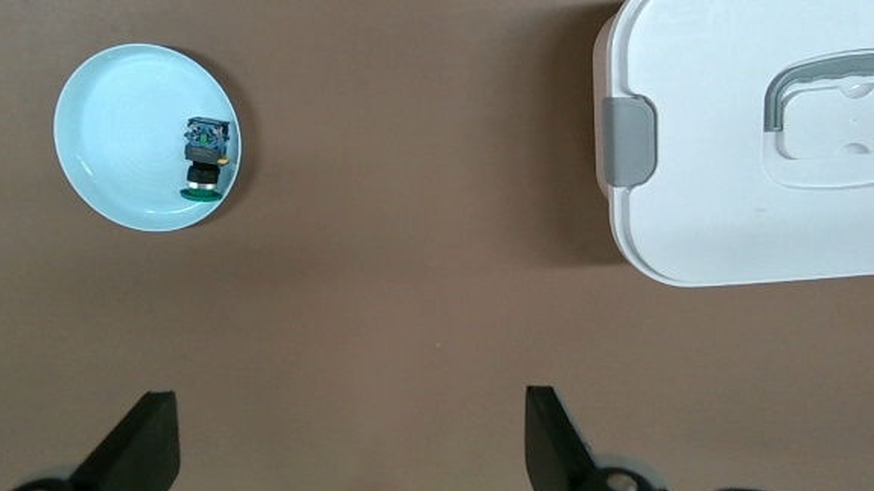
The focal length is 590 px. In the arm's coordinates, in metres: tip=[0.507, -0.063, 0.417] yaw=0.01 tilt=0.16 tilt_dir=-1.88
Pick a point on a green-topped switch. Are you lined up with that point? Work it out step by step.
Green-topped switch: pixel (205, 160)
Where the gripper would land: (403, 137)
Offset right in the picture ≈ -0.187 m
Offset up in the picture ≈ -0.014 m
Picture right, in the arm's axes = (cos(yaw), sin(yaw)) = (cos(0.01), sin(0.01)) = (1.000, 0.010)
Picture up, in the arm's axes = (-sin(yaw), cos(yaw)) = (-0.010, 1.000)
Move = offset right × picture right + offset up × picture up = -0.187 × (1.000, 0.010) + (-0.014) × (-0.010, 1.000) = (-0.187, -0.016) m
New position = tip + move = (0.507, -0.063) + (-0.187, -0.016) = (0.320, -0.079) m
Length of the move = √((-0.187)² + (-0.016)²) = 0.188 m
Lined up (within 0.02 m)? 0.188 ≥ 0.02, so no
